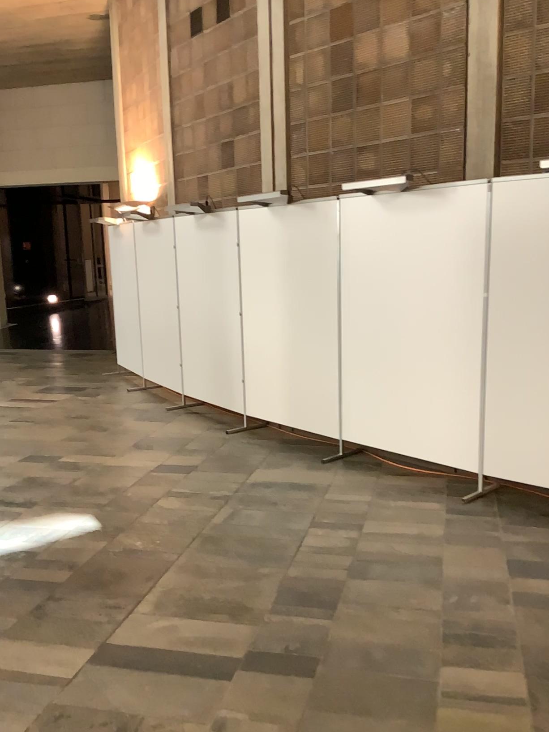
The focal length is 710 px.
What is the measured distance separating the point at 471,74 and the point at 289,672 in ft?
12.2

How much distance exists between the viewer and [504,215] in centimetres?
422

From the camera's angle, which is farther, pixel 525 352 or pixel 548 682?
pixel 525 352

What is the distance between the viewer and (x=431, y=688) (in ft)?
8.44

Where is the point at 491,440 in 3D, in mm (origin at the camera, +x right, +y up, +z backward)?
(1367, -469, -4496)

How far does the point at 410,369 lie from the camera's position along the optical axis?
4862 mm

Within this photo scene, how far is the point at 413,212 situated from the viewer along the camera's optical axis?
15.4 feet

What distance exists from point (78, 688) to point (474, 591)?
1.78 m

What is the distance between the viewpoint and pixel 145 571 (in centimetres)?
358

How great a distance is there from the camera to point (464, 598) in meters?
3.22

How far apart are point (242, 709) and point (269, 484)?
240cm

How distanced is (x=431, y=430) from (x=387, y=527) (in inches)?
39.4

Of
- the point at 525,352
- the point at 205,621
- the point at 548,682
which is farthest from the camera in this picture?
the point at 525,352

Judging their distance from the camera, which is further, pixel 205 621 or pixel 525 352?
pixel 525 352

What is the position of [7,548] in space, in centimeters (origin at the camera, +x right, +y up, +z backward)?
(-145, -99, -389)

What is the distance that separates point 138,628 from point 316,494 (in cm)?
183

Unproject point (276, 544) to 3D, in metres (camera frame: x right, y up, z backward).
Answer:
(0.01, -0.97, -3.88)

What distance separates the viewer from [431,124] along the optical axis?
4.83 metres

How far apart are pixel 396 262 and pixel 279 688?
3.02 metres

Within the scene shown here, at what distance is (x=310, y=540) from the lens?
390 cm

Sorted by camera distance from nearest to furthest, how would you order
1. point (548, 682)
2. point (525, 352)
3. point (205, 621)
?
point (548, 682) → point (205, 621) → point (525, 352)

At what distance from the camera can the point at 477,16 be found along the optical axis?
14.7ft
